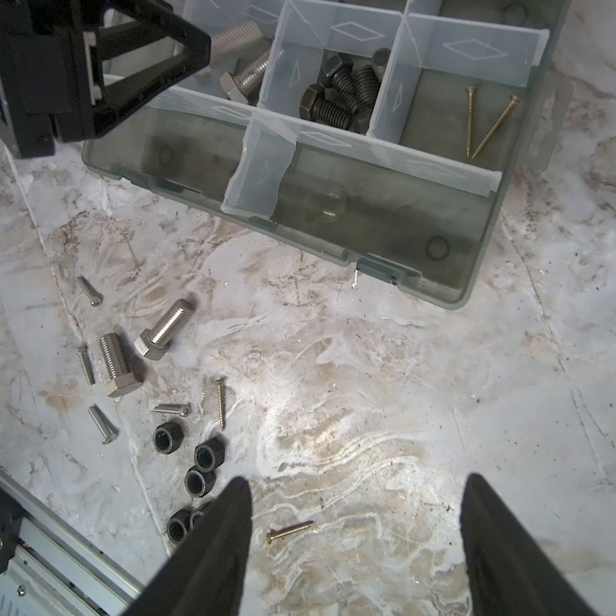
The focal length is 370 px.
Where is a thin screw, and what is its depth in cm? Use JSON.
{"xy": [273, 536], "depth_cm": 28.5}
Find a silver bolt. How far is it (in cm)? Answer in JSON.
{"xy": [103, 425], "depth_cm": 33.8}
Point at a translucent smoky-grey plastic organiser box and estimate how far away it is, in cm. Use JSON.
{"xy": [384, 200], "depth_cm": 25.7}
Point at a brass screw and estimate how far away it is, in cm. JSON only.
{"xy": [503, 117], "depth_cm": 22.8}
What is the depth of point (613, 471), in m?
0.22
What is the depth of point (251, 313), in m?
0.29
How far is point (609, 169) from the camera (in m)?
0.22
